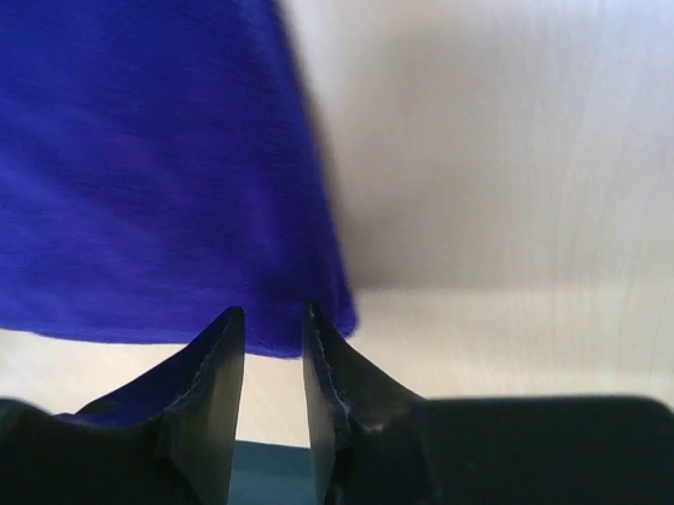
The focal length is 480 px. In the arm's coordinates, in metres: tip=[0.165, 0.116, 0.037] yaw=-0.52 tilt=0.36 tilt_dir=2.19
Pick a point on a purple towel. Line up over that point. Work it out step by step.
Purple towel: at (111, 183)
Where the gripper would land: (288, 282)
Error right in the picture ≈ -0.058 m
Error up in the picture ≈ 0.030 m
Picture right, in the arm's axes = (cos(yaw), sin(yaw)) = (cos(-0.52), sin(-0.52)) = (0.868, -0.497)
Picture up, in the arm's axes = (-sin(yaw), cos(yaw)) = (0.497, 0.868)
Move = error right × picture right + error up × picture up = -0.058 × (0.868, -0.497) + 0.030 × (0.497, 0.868) = (-0.035, 0.055) m
Target = tip + move = (0.165, 0.116) + (-0.035, 0.055) = (0.130, 0.171) m
Length of the move = √((-0.035)² + 0.055²) = 0.065 m
Lined up before the move (within 0.02 m)? 0.065 ≥ 0.02, so no
